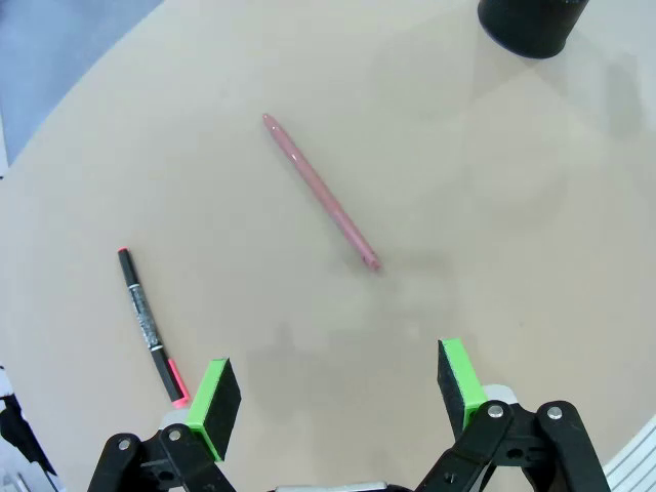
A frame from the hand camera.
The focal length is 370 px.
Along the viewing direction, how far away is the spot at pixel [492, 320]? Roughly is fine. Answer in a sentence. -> In camera coordinates, the spot at pixel [492, 320] has a depth of 9 inches.
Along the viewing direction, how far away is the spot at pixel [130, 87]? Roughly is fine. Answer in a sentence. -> In camera coordinates, the spot at pixel [130, 87] has a depth of 12 inches.
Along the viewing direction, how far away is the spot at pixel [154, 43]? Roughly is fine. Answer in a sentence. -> In camera coordinates, the spot at pixel [154, 43] has a depth of 12 inches.
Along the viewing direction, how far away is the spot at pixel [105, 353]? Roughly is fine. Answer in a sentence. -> In camera coordinates, the spot at pixel [105, 353] has a depth of 11 inches.
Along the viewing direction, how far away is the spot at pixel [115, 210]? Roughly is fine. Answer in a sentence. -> In camera coordinates, the spot at pixel [115, 210] has a depth of 11 inches.
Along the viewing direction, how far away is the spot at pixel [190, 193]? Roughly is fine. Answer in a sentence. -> In camera coordinates, the spot at pixel [190, 193] has a depth of 11 inches.
